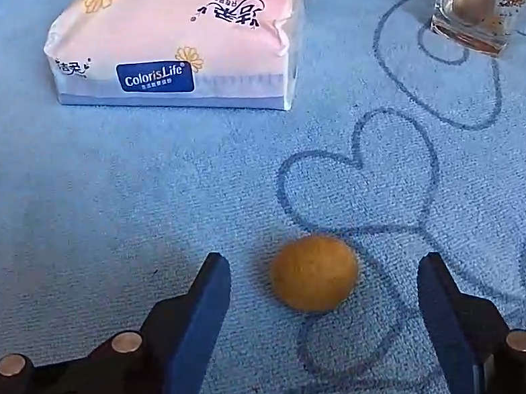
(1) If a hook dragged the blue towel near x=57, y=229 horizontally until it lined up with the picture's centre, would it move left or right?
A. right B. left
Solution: A
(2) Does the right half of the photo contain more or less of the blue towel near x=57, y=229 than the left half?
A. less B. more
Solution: A
